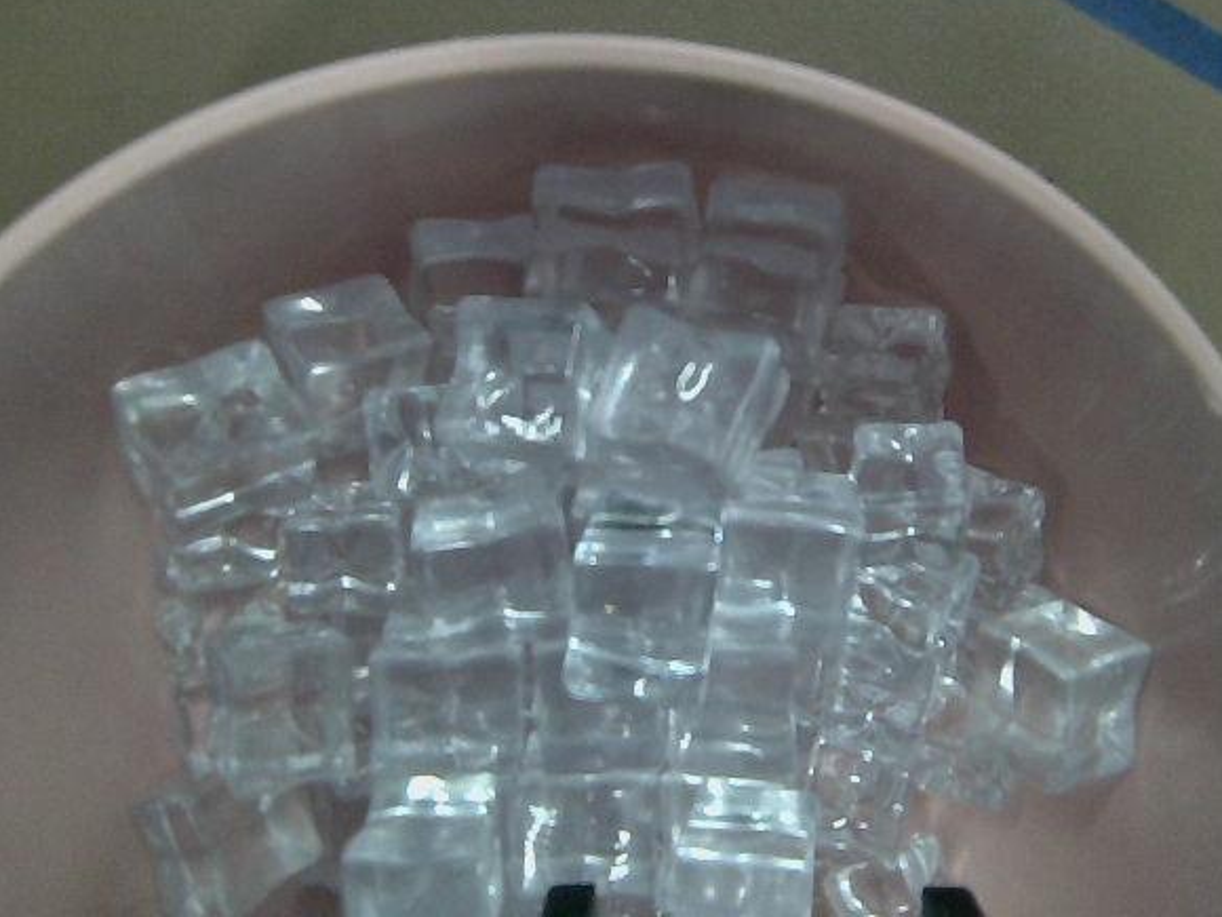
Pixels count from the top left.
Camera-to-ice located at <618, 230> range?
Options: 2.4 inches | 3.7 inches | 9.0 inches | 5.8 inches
5.8 inches
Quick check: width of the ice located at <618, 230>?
1.0 inches.
